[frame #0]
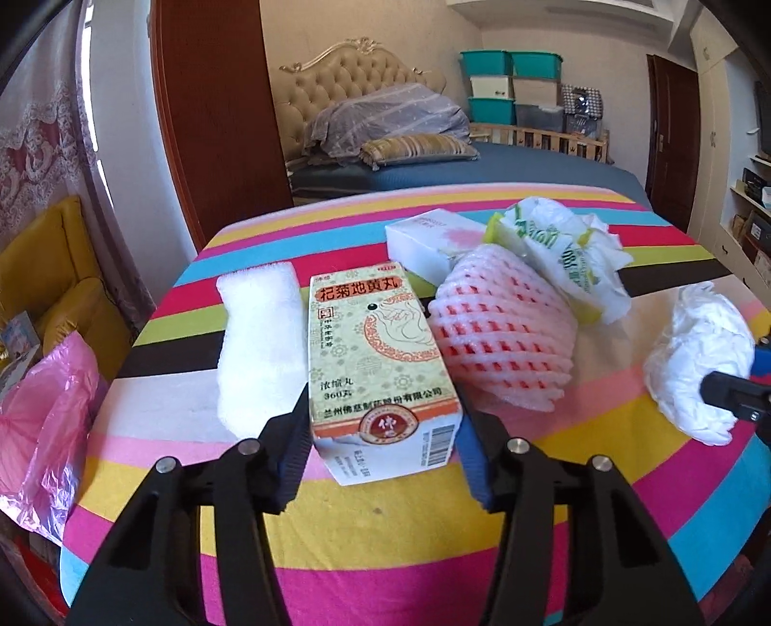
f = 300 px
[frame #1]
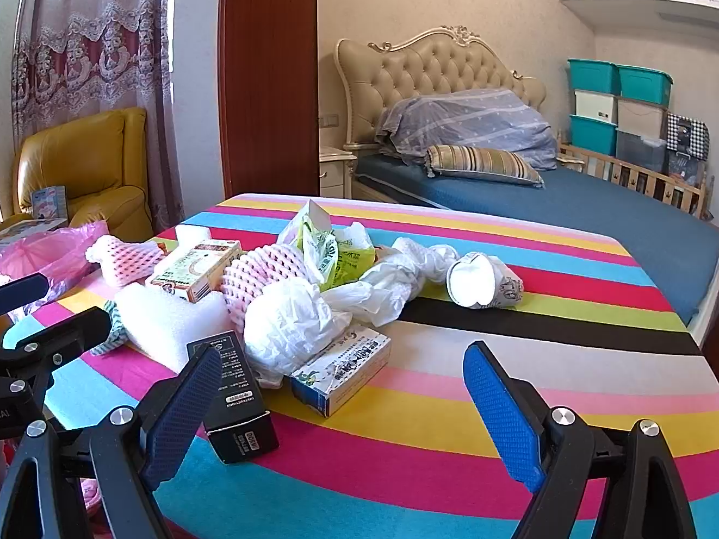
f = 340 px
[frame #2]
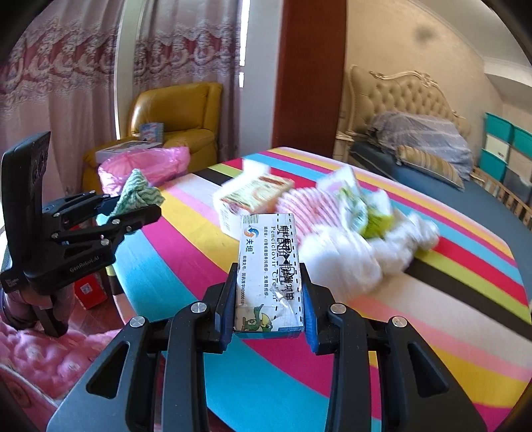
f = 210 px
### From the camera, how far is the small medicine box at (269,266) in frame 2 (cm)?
Around 10.4 cm.

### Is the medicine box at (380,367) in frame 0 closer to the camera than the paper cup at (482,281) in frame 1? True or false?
True.

